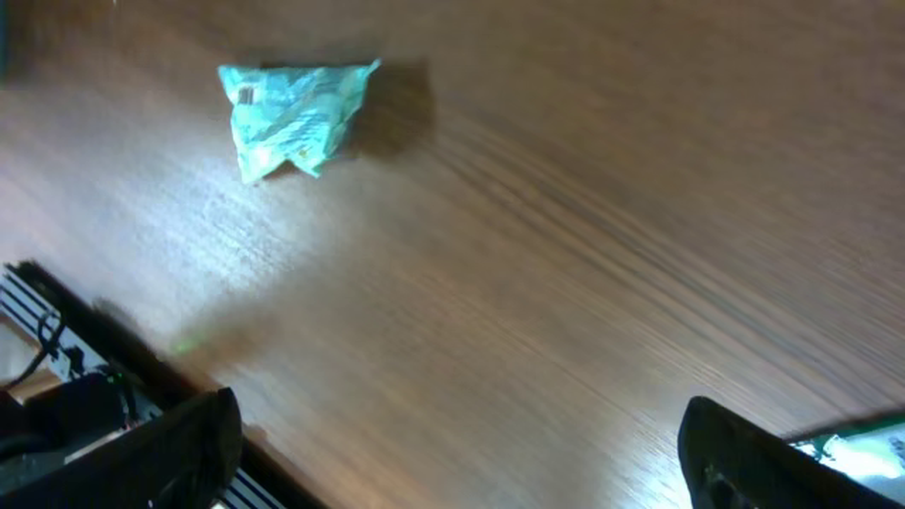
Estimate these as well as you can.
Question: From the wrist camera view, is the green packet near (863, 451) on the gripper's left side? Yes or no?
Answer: No.

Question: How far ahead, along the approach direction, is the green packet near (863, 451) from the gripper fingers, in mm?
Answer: The green packet near (863, 451): 104 mm.

